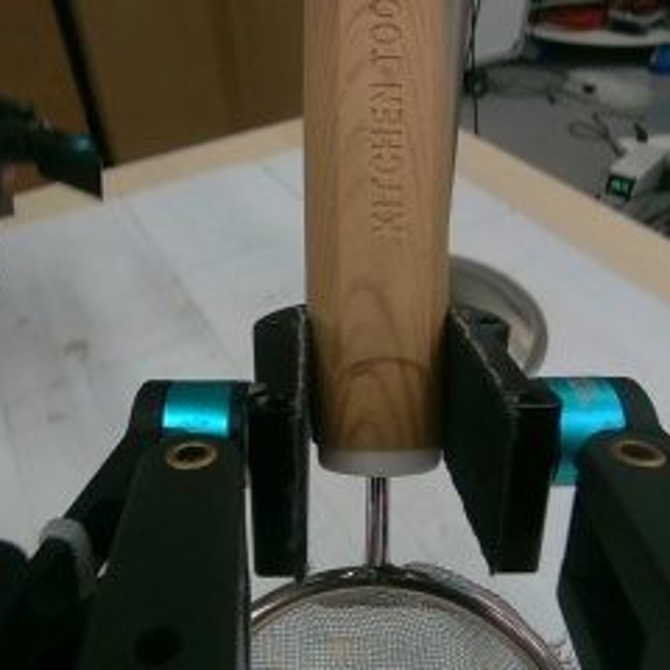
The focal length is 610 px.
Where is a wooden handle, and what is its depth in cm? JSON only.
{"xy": [381, 60], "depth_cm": 9.2}
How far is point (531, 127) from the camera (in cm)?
213.4
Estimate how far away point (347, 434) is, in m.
0.100
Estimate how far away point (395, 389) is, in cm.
9.9
